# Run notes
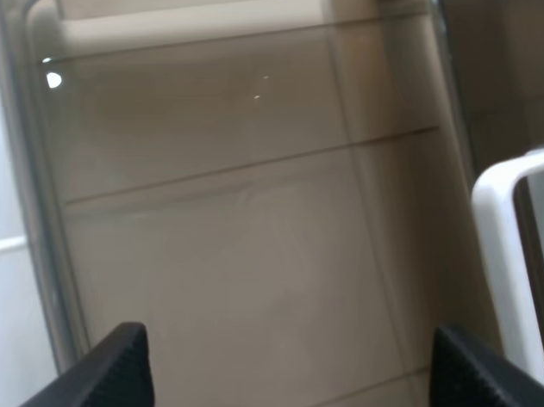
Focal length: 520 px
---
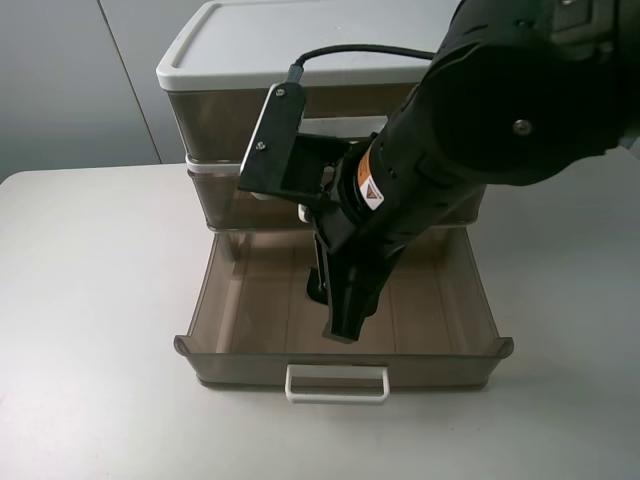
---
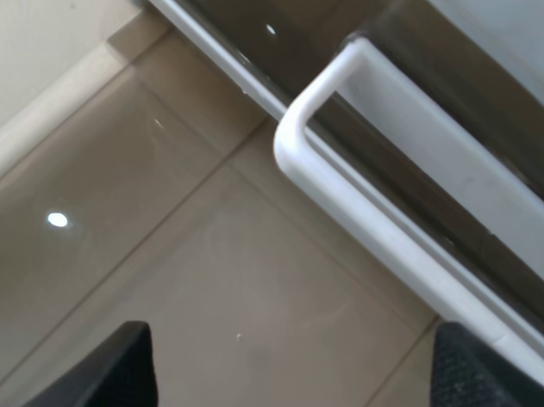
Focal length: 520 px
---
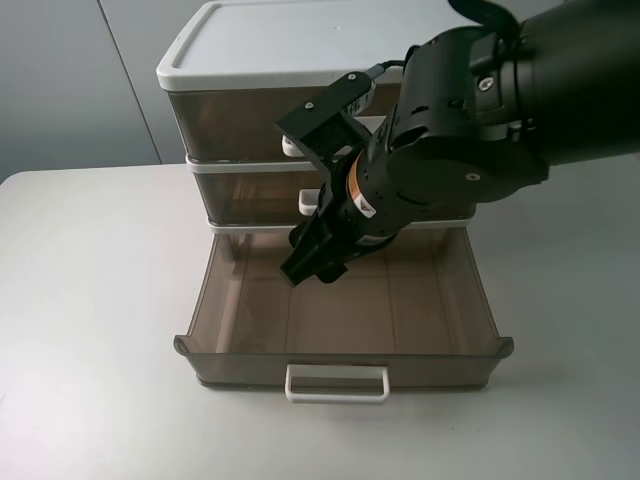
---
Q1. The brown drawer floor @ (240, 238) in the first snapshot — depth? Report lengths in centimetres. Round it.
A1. 28 centimetres

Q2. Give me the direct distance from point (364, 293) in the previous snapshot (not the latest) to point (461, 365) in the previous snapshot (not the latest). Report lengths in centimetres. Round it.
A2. 17 centimetres

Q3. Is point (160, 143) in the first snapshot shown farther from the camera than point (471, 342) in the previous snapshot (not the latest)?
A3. yes

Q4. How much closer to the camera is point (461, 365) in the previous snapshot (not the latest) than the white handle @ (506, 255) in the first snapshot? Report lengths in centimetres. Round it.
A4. 7 centimetres

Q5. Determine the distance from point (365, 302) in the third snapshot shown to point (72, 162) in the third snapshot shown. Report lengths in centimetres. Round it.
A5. 16 centimetres

